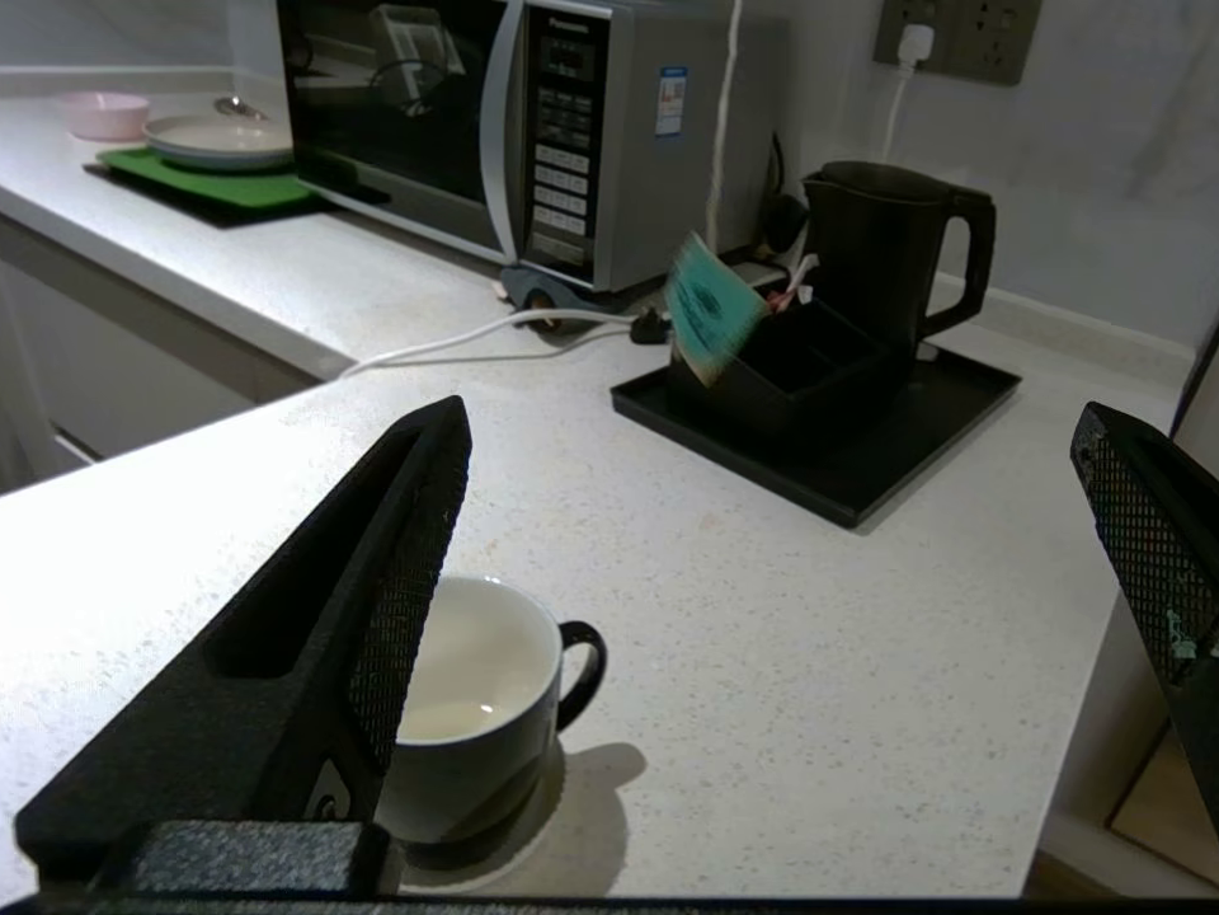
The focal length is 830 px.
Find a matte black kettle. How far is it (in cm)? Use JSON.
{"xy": [883, 207], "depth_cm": 71.4}
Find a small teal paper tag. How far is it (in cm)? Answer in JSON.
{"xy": [724, 325], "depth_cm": 60.2}
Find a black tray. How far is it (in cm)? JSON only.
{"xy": [842, 481], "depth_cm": 63.8}
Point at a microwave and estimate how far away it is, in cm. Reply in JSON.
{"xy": [504, 118], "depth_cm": 78.9}
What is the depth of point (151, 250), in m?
0.877
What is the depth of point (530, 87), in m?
0.780
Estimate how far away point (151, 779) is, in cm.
6.8
